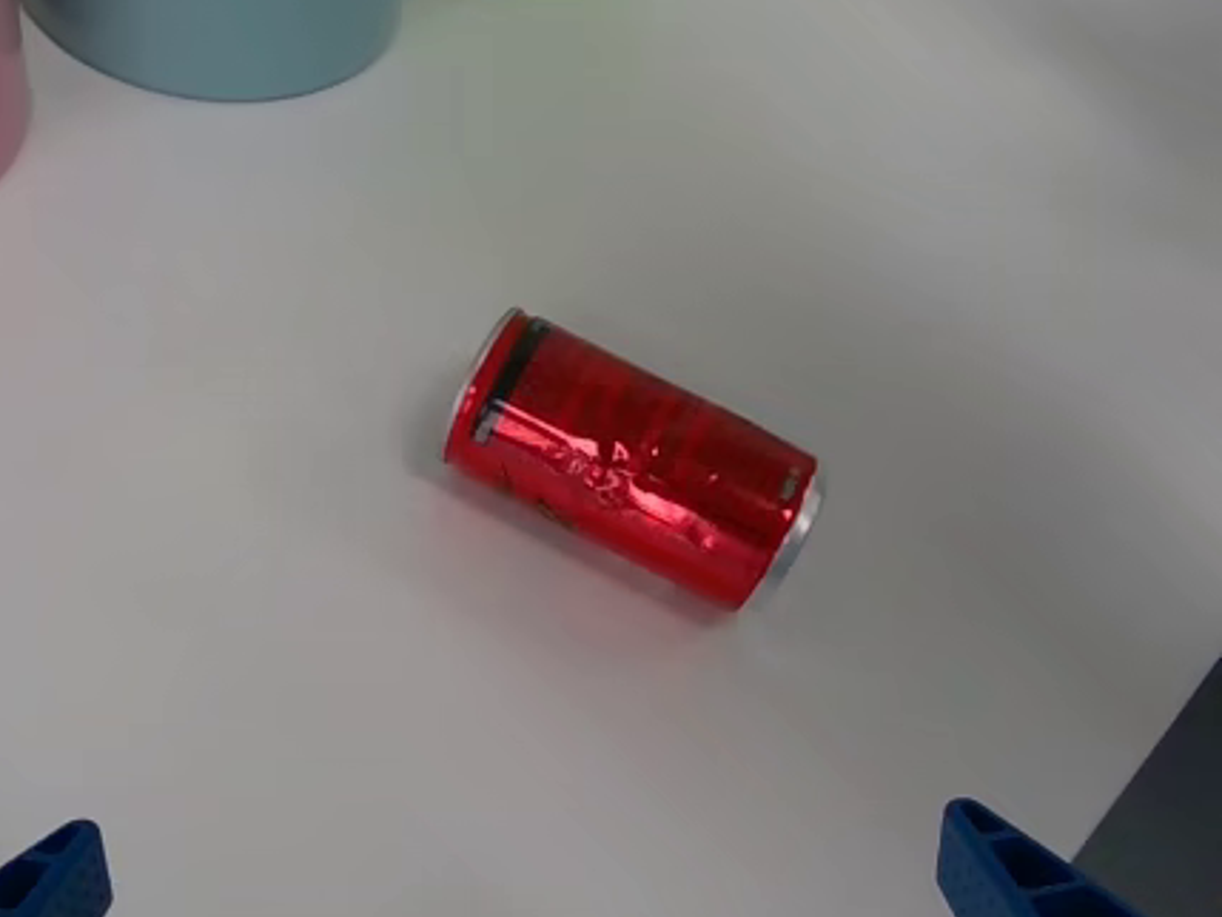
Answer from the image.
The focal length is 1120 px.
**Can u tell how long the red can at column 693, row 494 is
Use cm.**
10.5 cm

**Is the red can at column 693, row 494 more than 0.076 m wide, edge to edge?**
No

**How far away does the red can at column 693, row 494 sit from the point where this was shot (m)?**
0.310 m

